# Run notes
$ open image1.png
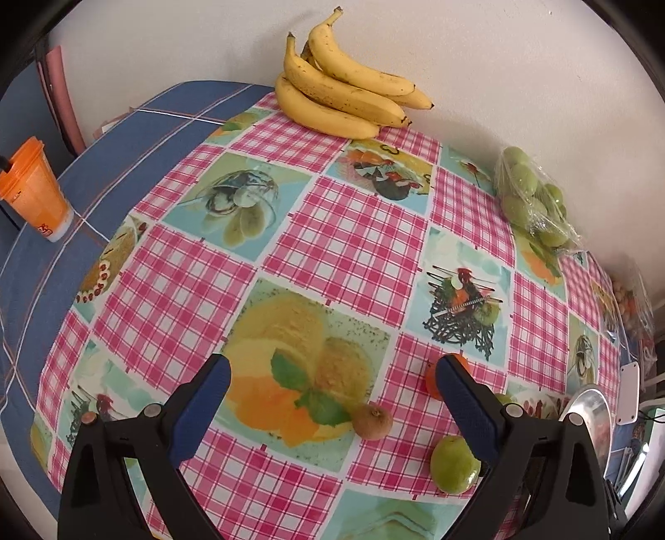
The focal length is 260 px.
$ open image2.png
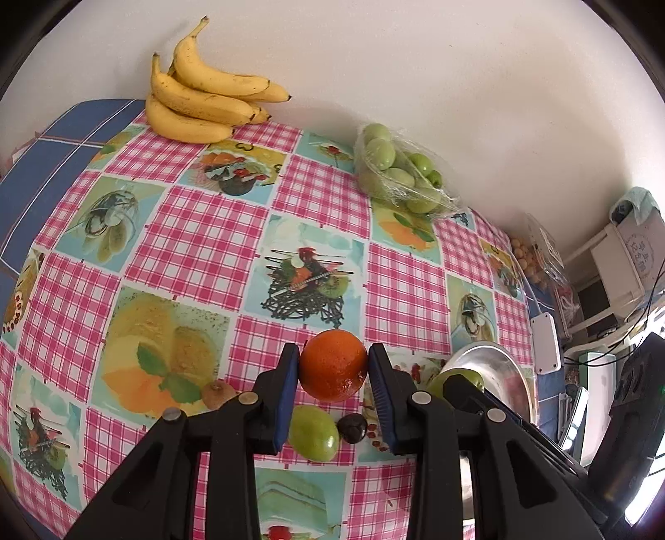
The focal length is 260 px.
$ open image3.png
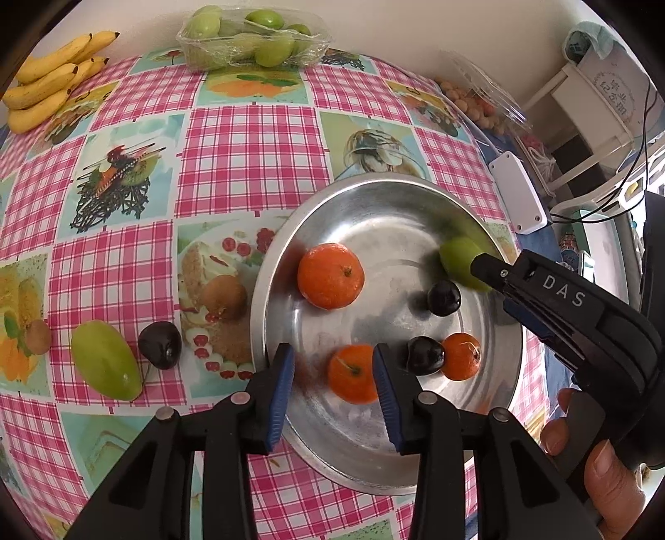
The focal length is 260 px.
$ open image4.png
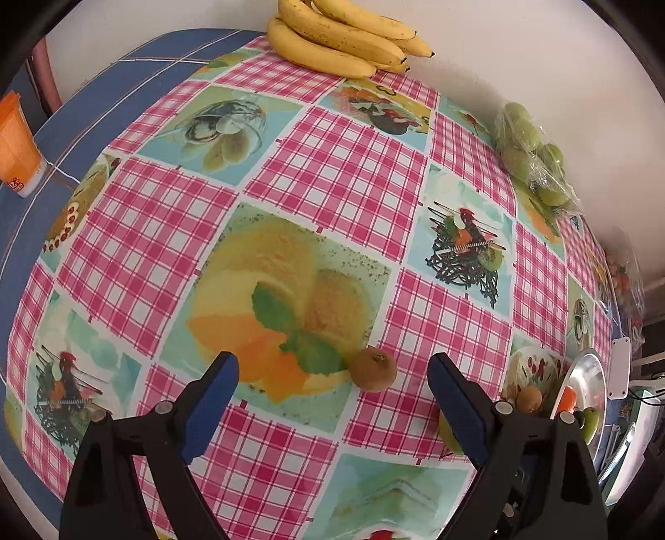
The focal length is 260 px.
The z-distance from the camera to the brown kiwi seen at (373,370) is 13 cm.
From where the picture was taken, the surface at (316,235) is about 17 cm away.
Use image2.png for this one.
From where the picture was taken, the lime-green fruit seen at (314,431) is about 17 cm away.
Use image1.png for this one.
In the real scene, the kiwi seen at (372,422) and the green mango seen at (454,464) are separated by 7 cm, point to point.
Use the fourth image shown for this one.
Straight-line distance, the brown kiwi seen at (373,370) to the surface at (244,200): 14 cm.
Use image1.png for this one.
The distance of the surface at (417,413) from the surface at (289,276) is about 15 cm.
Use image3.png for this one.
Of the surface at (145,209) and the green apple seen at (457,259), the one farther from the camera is the green apple seen at (457,259).
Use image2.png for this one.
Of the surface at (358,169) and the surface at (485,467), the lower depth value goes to the surface at (485,467).
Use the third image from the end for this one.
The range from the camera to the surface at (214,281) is 22 cm.
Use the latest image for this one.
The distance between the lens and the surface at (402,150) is 21 cm.
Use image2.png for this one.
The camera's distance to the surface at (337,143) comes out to 39 cm.
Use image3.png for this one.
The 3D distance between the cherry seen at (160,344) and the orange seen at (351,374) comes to 11 cm.
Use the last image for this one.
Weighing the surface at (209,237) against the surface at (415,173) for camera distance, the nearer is the surface at (209,237).
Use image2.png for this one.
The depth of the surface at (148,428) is 14 cm.
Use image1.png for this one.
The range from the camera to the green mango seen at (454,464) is 13 cm.
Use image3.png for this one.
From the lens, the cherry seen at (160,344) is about 12 cm away.
